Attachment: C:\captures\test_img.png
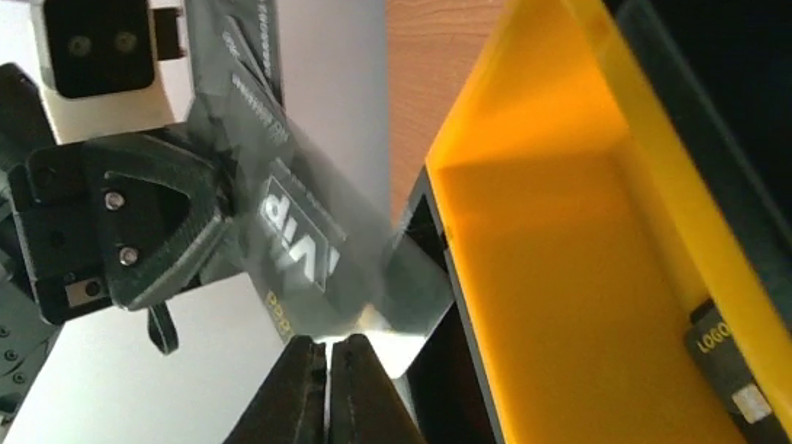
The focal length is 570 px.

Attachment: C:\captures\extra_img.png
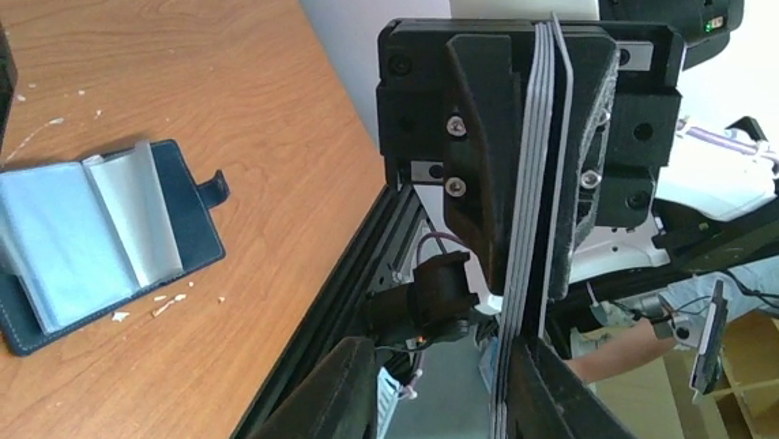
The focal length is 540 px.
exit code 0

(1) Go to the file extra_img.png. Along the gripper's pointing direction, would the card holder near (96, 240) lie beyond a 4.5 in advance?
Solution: yes
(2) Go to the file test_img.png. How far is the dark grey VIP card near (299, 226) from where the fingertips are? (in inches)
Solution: roughly 2.1 in
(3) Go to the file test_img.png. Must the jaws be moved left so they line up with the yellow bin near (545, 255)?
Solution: no
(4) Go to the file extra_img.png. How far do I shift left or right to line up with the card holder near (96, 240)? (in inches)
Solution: left 8.7 in
